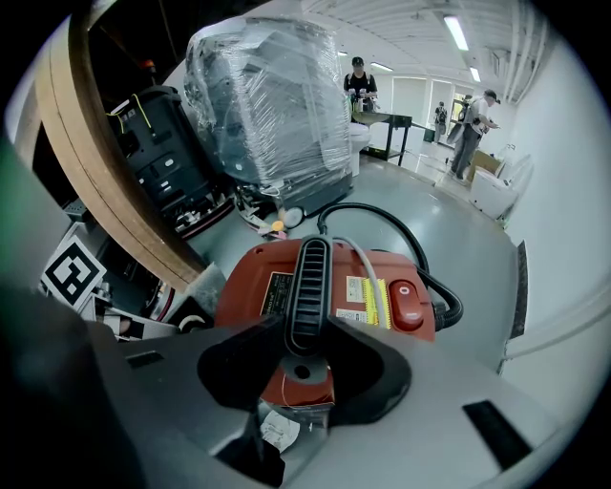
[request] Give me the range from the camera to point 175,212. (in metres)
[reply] 0.762
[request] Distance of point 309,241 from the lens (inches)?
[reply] 5.3
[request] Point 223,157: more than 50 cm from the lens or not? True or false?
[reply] True
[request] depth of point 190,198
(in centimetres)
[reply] 79.2
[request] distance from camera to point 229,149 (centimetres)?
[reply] 54.9
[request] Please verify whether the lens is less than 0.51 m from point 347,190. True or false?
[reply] False
